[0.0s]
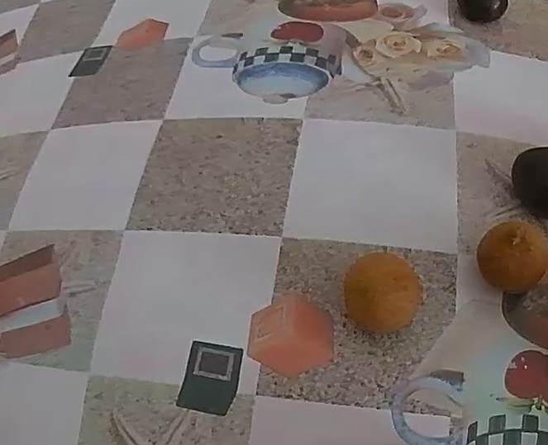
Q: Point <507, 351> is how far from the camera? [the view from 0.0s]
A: 160 mm
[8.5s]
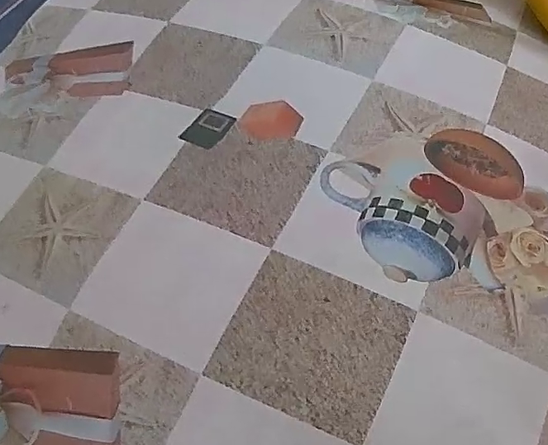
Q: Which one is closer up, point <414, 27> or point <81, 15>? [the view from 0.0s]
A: point <414, 27>
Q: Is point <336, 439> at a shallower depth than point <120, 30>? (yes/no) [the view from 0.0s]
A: yes
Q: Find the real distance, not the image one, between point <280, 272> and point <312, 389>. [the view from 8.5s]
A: 51 mm
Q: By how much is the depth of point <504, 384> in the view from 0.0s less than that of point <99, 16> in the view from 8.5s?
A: 163 mm
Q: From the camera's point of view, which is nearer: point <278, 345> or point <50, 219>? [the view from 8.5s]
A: point <278, 345>
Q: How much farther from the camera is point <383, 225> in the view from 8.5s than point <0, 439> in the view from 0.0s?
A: 51 mm
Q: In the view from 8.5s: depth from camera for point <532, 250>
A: 213 mm
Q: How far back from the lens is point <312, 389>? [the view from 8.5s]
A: 181 mm
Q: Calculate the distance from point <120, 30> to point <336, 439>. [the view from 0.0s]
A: 256 mm
